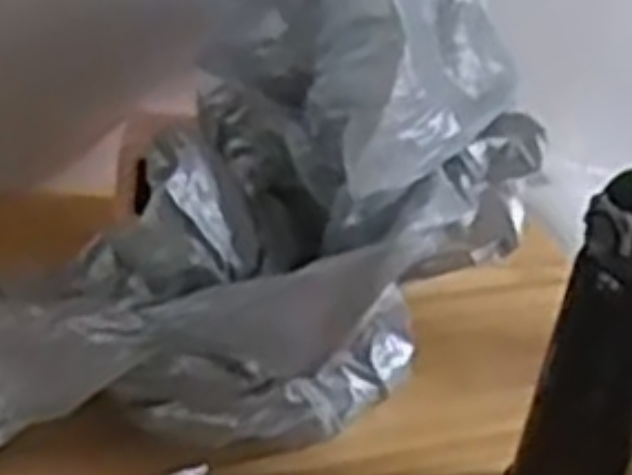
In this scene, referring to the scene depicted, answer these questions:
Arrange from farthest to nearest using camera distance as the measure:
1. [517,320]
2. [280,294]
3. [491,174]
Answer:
[517,320]
[491,174]
[280,294]

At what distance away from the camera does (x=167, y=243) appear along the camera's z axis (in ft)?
2.349

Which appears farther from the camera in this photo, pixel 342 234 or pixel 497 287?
pixel 497 287

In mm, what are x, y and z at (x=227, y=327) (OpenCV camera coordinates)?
(-44, 44, 695)

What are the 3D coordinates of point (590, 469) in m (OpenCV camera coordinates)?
(0.145, 0.123, 0.746)

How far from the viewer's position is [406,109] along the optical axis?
2.406ft

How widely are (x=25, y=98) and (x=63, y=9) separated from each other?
65mm

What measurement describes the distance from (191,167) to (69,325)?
0.101 metres

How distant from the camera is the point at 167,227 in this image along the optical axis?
0.710 meters

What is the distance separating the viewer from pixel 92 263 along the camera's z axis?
783 mm

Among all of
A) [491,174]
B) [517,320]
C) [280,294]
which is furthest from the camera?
[517,320]

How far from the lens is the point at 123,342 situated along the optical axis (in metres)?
0.699

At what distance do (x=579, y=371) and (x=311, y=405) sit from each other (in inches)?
5.86

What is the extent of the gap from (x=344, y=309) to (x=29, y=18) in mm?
326

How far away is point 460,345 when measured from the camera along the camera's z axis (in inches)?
37.48

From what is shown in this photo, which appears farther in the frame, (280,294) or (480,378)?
(480,378)

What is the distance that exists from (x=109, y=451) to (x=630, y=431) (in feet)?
0.909

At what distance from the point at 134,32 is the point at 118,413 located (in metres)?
0.288

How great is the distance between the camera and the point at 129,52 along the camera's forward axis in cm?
93.6

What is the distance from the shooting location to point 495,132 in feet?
2.826

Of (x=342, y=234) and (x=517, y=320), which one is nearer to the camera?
(x=342, y=234)

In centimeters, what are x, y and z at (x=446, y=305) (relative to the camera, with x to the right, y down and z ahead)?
(8.9, 4.7, 97.0)

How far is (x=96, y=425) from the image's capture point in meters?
0.753
